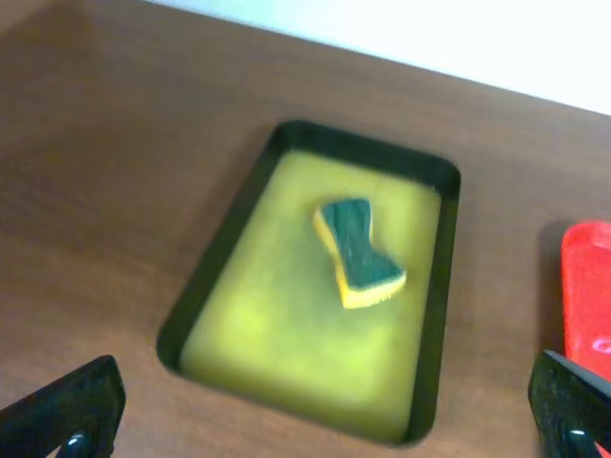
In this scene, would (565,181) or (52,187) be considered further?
(565,181)

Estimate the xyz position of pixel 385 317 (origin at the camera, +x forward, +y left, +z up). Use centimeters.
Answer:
(33.6, -6.6, -7.3)

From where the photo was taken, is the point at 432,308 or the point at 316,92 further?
the point at 316,92

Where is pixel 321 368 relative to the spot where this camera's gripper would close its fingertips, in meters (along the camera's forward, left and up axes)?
(0.213, -0.007, -0.070)

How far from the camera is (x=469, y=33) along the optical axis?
525 millimetres

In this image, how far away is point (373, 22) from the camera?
556mm

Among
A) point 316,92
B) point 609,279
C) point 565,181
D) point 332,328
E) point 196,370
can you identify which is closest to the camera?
point 196,370

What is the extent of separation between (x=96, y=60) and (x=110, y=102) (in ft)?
0.30

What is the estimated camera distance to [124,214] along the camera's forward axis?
38.9 centimetres

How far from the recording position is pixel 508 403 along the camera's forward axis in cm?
30.2

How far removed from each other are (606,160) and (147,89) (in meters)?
0.56

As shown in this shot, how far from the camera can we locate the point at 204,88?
513 millimetres

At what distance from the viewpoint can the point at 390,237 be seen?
385 mm

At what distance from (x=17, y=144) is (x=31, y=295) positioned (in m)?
0.19

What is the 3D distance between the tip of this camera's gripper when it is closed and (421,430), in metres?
0.23

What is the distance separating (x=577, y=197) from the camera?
1.443ft

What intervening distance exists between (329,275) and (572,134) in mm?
391

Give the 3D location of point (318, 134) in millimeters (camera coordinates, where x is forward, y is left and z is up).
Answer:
(429, -14, 98)

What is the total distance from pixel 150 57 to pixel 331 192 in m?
0.32

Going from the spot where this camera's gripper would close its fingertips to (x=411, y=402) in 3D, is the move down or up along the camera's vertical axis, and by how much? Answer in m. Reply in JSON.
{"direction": "down", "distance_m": 0.093}

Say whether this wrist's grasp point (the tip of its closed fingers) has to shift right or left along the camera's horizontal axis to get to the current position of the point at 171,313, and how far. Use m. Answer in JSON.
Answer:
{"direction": "left", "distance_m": 0.105}

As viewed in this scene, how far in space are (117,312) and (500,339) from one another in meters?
0.31

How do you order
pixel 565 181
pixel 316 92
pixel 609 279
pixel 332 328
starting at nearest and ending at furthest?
pixel 332 328 < pixel 609 279 < pixel 565 181 < pixel 316 92

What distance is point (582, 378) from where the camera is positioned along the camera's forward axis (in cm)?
7.5

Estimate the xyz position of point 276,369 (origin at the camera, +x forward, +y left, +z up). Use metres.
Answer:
(0.306, 0.021, -0.104)

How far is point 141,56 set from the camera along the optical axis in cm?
54.6

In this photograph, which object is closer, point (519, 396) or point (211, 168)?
point (519, 396)
